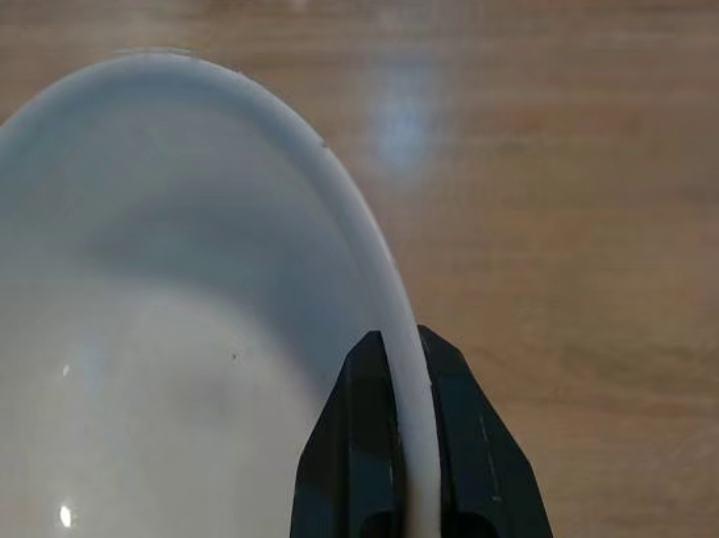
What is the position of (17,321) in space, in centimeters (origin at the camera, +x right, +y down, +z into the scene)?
(-8.8, 1.4, 13.3)

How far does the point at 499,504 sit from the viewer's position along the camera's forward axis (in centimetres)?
6.3

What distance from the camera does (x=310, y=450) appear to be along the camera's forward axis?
0.070 metres

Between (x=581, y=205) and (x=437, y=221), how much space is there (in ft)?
0.255

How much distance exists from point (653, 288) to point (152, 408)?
0.767 ft

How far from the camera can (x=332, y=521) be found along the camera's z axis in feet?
0.199

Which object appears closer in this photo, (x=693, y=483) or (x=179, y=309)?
(x=179, y=309)

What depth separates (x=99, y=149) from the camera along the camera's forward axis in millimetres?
116

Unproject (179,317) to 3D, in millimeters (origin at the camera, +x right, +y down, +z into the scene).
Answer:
(-44, 12, 128)

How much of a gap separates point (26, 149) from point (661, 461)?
0.243m

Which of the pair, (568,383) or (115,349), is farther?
(568,383)

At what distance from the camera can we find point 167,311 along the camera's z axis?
13.0 centimetres

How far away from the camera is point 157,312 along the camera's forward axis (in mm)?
130

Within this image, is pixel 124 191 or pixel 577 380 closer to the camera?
pixel 124 191

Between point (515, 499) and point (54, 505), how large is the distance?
113mm

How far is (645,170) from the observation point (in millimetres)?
304

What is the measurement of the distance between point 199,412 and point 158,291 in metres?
0.032

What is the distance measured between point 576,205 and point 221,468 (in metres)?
0.239

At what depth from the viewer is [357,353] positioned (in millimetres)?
77

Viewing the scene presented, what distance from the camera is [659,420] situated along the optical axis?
226 millimetres

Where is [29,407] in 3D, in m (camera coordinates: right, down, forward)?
(-0.084, 0.035, 0.131)
